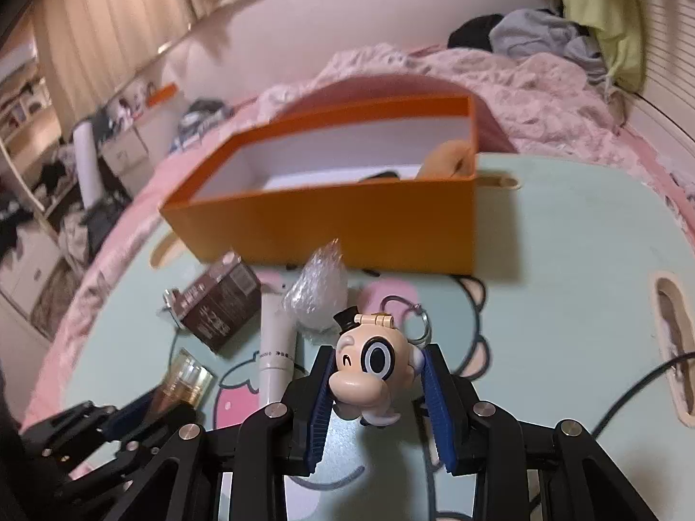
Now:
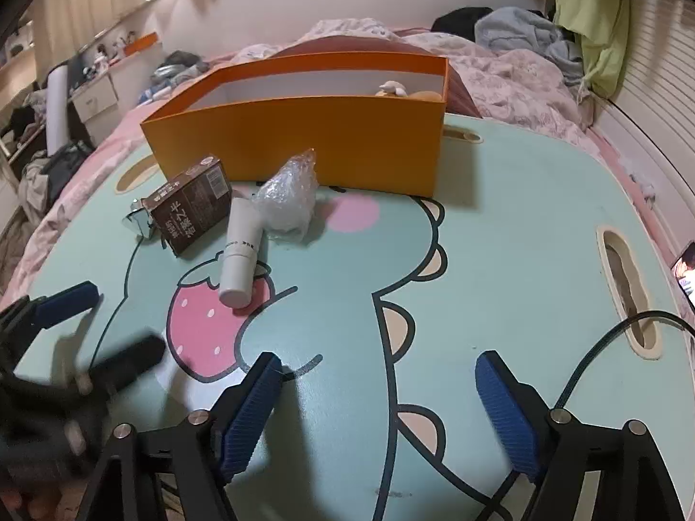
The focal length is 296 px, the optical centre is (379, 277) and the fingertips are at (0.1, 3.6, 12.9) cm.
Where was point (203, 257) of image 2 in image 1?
[240, 356]
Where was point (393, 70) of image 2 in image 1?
[415, 117]
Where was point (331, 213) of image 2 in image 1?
[367, 303]
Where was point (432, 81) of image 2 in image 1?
[457, 127]
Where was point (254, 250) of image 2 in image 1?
[289, 359]
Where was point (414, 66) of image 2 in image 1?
[436, 110]
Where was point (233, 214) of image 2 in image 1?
[264, 318]
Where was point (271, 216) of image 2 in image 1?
[303, 318]
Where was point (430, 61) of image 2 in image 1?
[452, 102]
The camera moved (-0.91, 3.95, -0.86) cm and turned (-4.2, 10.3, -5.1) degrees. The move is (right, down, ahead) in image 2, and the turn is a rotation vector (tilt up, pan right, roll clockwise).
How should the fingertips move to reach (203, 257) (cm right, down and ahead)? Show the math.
In image 1: (240, 356)
Lens distortion: too large to triangulate
Depth by eye ≈ 15.3 cm
Right of the camera ≈ -10.4 cm
Down from the camera ≈ -1.2 cm
From the fingertips = (right, down, depth) − fingertips = (-10.4, -1.2, 15.3) − (0.1, 3.6, 12.9) = (-10.5, -4.8, 2.4) cm
Is that point where the fingertips would close? no
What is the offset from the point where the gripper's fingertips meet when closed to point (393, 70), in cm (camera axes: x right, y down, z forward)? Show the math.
In image 1: (415, 117)
Lens distortion: too large to triangulate
Depth by eye ≈ 21.3 cm
Right of the camera ≈ 1.3 cm
Down from the camera ≈ -18.1 cm
From the fingertips = (right, down, depth) − fingertips = (1.3, -18.1, 21.3) − (0.1, 3.6, 12.9) = (1.2, -21.7, 8.4) cm
Is that point where the fingertips would close? no
